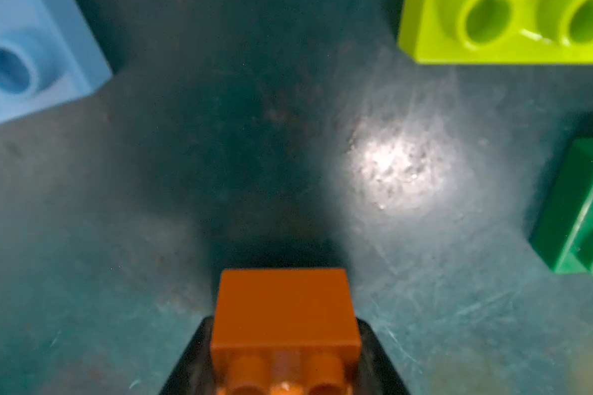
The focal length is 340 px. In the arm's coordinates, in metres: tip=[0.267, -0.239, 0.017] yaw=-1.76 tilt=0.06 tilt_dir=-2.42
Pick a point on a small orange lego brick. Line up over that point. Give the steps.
Small orange lego brick: at (286, 343)
Spot straight below the gripper: (286, 340)
Gap right in the image ≈ -0.001 m
Gap up in the image ≈ 0.019 m
Image right, in the arm's axes = (cos(yaw), sin(yaw)) = (cos(-1.76), sin(-1.76)) = (-0.188, -0.982)
Image up, in the arm's axes = (-sin(yaw), cos(yaw)) = (0.982, -0.188)
Move = gap right × image right + gap up × image up = -0.001 × (-0.188, -0.982) + 0.019 × (0.982, -0.188) = (0.019, -0.003) m
Goal = tip + move = (0.267, -0.239) + (0.019, -0.003) = (0.286, -0.242) m
Length of the move = √(0.019² + (-0.003)²) = 0.019 m
Lined up before the move (within 0.02 m)? 0.019 < 0.02, so yes
